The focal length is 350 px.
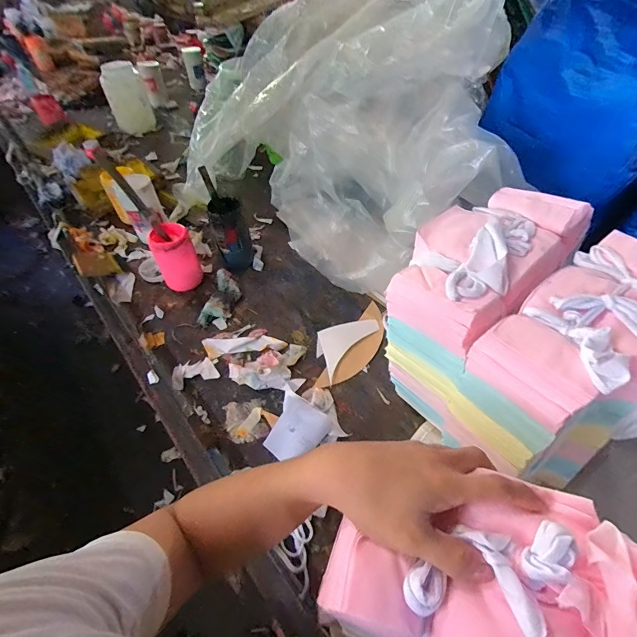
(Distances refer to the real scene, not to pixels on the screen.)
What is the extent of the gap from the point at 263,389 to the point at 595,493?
0.589 meters

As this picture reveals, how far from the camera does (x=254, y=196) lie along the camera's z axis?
4.460 ft

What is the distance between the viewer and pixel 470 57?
78.5cm

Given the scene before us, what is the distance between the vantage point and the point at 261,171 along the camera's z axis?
135.7 cm

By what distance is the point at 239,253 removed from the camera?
91.6 centimetres

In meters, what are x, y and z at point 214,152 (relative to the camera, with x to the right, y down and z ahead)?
(-0.297, -0.477, 1.013)

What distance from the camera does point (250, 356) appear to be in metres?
0.759

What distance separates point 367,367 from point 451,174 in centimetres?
39.1

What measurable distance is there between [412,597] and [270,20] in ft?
5.077

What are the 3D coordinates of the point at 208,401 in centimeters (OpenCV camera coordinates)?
(-21.8, 16.4, 69.9)

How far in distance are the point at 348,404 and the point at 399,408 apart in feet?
0.317

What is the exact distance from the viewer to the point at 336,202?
3.087 feet

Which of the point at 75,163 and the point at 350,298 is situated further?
the point at 75,163

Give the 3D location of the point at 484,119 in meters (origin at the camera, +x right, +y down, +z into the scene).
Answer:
(0.411, -0.492, 0.873)

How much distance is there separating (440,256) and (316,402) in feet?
1.119

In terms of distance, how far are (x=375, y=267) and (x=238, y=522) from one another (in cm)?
56.6

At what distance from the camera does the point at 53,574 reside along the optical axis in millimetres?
243

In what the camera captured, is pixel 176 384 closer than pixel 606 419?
No

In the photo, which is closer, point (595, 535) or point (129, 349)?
point (595, 535)

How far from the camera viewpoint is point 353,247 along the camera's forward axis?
93.2 cm

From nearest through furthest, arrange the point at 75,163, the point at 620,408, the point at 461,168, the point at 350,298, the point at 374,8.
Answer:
the point at 620,408
the point at 461,168
the point at 350,298
the point at 374,8
the point at 75,163

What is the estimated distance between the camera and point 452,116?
677mm

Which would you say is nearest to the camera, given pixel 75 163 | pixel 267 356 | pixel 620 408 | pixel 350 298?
pixel 620 408
